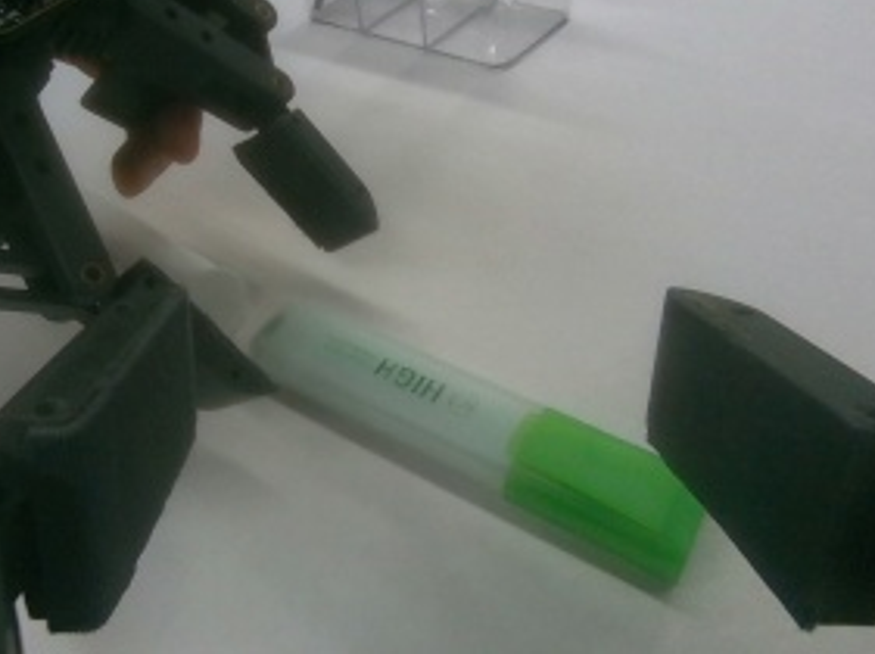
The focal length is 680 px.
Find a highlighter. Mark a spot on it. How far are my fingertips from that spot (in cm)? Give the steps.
Where the fingertips would meet: pixel (413, 319), depth ≈ 11.2 cm
Highlighter: pixel (449, 409), depth ≈ 16.6 cm
Ahead = object depth - fingertip depth = 16.6 - 11.2 = 5.4 cm
Right of the fingertips ≈ 1.3 cm
Down from the fingertips ≈ 2.5 cm
Distance = √(ahead² + right² + down²) = √(5.4² + 1.3² + 2.5²) = 6.1 cm
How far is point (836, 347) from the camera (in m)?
0.177
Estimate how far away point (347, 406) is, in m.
0.179
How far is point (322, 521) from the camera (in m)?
0.167
